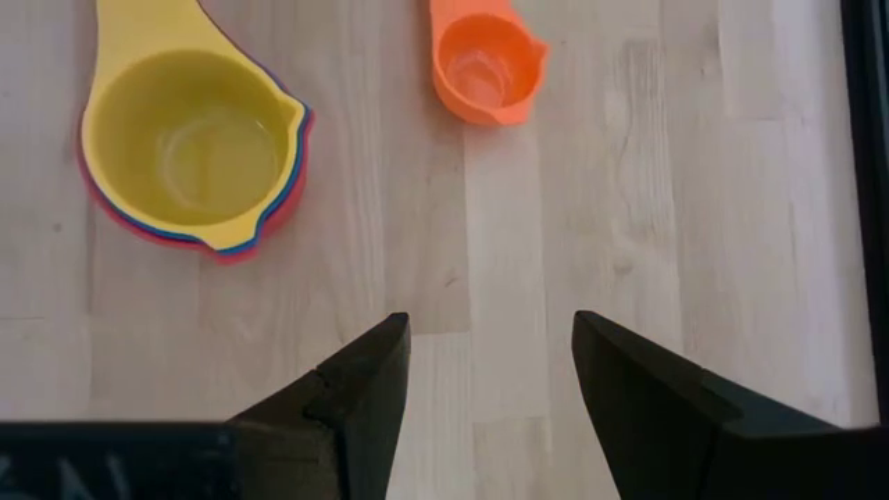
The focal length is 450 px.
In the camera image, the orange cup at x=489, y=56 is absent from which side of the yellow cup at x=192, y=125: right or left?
left
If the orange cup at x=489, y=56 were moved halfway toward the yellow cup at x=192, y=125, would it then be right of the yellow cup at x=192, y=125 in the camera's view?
yes
